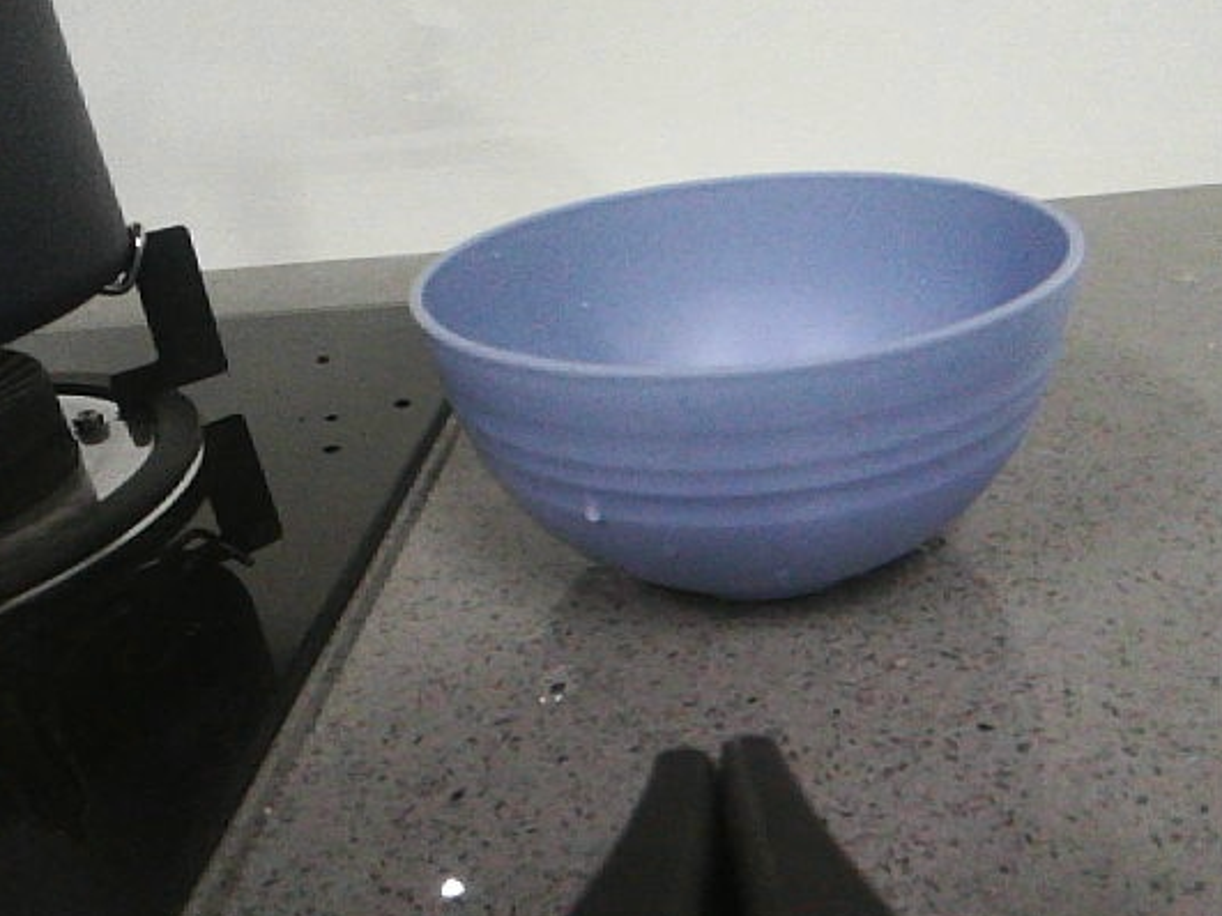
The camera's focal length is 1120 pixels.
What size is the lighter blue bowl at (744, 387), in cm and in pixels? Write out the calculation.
Actual size ~ 11.9 cm
Opposite edges: (447, 395), (1045, 379)
Size in the image = sqrt((1045 - 447)**2 + (395 - 379)**2) = 598 px
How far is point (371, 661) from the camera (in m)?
0.254
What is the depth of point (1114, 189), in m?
0.580
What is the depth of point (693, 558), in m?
0.225
